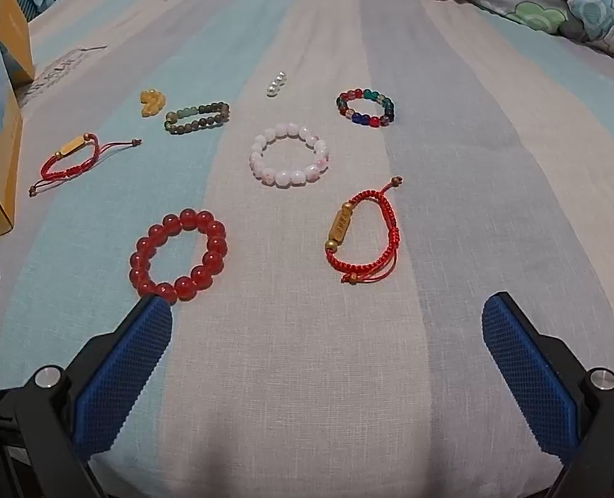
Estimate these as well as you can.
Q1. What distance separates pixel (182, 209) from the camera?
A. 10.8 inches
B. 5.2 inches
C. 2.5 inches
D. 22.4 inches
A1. A.

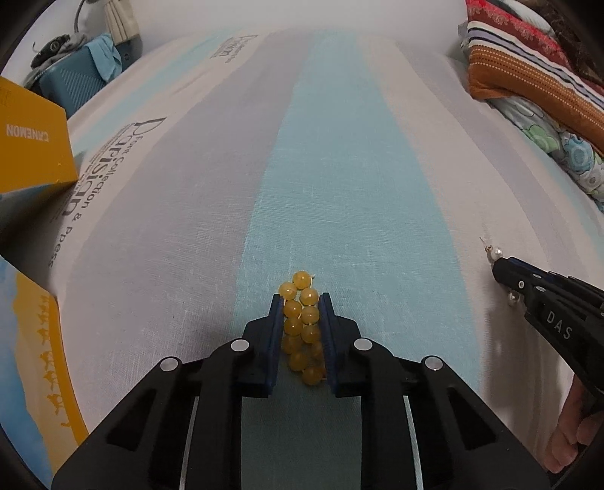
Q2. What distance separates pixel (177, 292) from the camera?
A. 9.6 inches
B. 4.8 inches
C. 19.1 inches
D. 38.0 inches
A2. B.

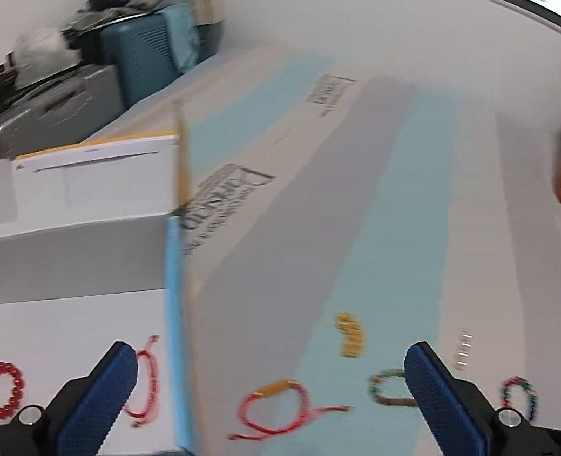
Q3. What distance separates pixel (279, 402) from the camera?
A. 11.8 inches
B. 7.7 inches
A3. A.

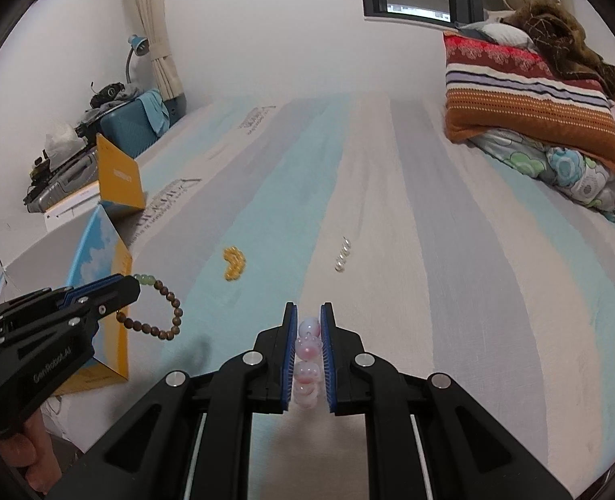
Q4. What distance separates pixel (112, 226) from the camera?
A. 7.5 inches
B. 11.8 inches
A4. B.

